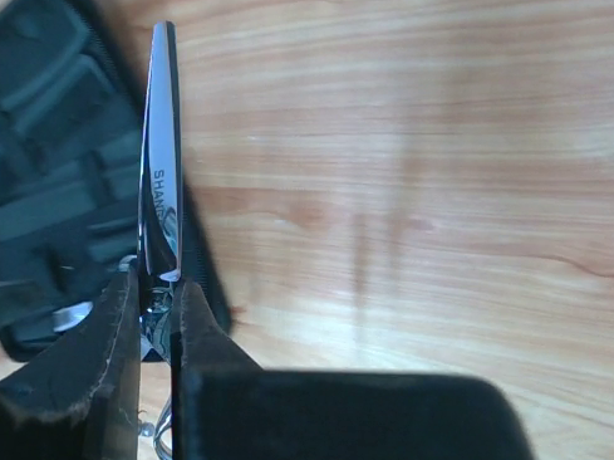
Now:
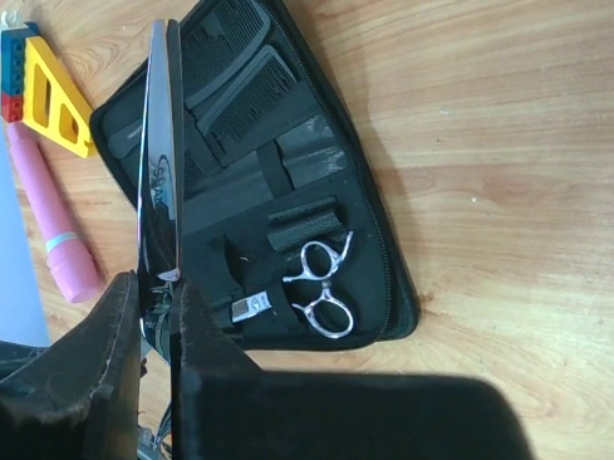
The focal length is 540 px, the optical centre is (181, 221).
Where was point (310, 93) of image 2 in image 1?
[128, 107]
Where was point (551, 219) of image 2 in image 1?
[341, 243]
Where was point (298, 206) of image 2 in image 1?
[120, 219]
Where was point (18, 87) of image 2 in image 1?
out of view
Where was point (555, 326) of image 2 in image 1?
[343, 336]
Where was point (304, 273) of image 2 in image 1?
hidden
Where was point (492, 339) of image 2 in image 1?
[294, 347]
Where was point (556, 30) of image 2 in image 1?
[346, 74]
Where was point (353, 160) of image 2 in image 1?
hidden
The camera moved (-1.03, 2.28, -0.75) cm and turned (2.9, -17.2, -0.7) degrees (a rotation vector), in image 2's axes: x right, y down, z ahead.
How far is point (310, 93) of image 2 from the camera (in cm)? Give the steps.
In image 1: (128, 107)
Lens distortion: small
With the camera's turn undone = (128, 107) rotated by (-2.9, 17.2, 0.7) degrees = (293, 134)
Disparity in y = 134 - 93 = 41 px
Pixels from centre = 134 - 221 = -87 px
Depth = (focal length * move down - pixels from centre * move ahead) / disparity = (540 * 2.28 - (-87) * (-0.75)) / 41 = (1231.2 - 65.25) / 41 = 1165.95 / 41 = 28.4 cm
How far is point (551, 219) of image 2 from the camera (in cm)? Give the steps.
In image 1: (341, 243)
Lens distortion: small
With the camera's turn undone = (341, 243) rotated by (-2.9, 17.2, 0.7) degrees = (542, 280)
Disparity in y = 280 - 219 = 61 px
Pixels from centre = 280 - 221 = 59 px
Depth = (focal length * move down - pixels from centre * move ahead) / disparity = (540 * 2.28 - 59 * (-0.75)) / 61 = (1231.2 - (-44.25)) / 61 = 1275.45 / 61 = 20.9 cm
